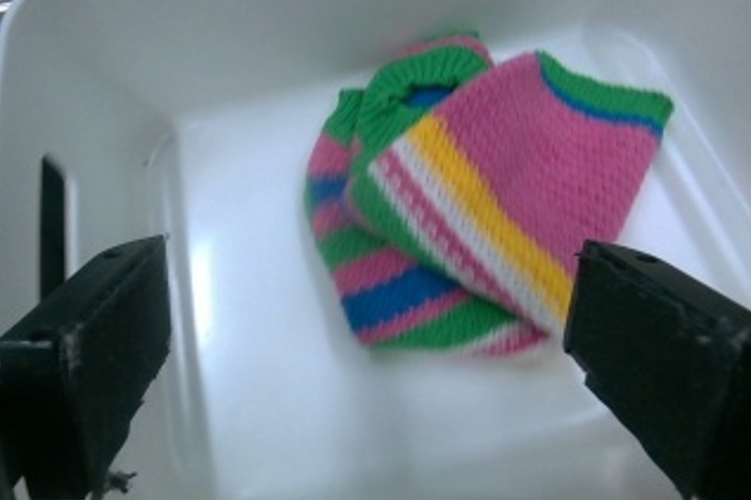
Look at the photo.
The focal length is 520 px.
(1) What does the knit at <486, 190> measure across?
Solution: About 11.3 cm.
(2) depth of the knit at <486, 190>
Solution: About 18.2 cm.
